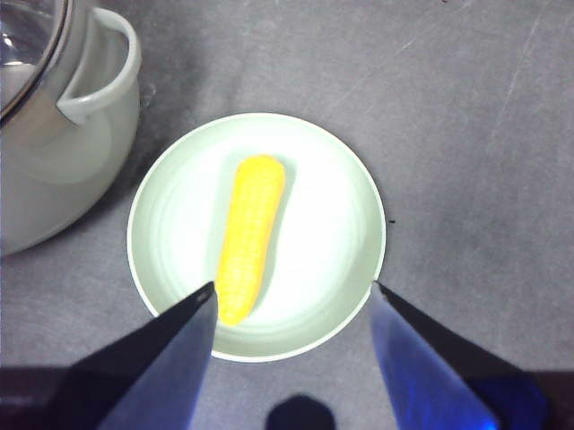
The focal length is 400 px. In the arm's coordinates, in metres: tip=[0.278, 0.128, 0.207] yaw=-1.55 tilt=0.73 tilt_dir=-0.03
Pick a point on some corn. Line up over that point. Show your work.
Corn: pixel (248, 237)
Going straight down, the gripper lands at: (280, 333)
Gap right in the image ≈ -0.026 m
Gap up in the image ≈ 0.065 m
Image right, in the arm's axes = (cos(yaw), sin(yaw)) = (cos(-1.55), sin(-1.55)) = (0.021, -1.000)
Image up, in the arm's axes = (-sin(yaw), cos(yaw)) = (1.000, 0.021)
Move = gap right × image right + gap up × image up = -0.026 × (0.021, -1.000) + 0.065 × (1.000, 0.021) = (0.064, 0.027) m
Target = tip + move = (0.278, 0.128) + (0.064, 0.027) = (0.342, 0.155) m
Length of the move = √(0.064² + 0.027²) = 0.069 m
Lined up to begin with (within 0.02 m)? 0.069 ≥ 0.02, so no
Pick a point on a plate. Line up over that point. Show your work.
Plate: pixel (344, 216)
Going straight down, the gripper lands at: (280, 333)
Gap right in the image ≈ 0.051 m
Gap up in the image ≈ 0.094 m
Image right, in the arm's axes = (cos(yaw), sin(yaw)) = (cos(-1.55), sin(-1.55)) = (0.021, -1.000)
Image up, in the arm's axes = (-sin(yaw), cos(yaw)) = (1.000, 0.021)
Move = gap right × image right + gap up × image up = 0.051 × (0.021, -1.000) + 0.094 × (1.000, 0.021) = (0.095, -0.049) m
Target = tip + move = (0.278, 0.128) + (0.095, -0.049) = (0.373, 0.079) m
Length of the move = √(0.095² + (-0.049)²) = 0.107 m
Lined up to begin with (within 0.02 m)? 0.107 ≥ 0.02, so no
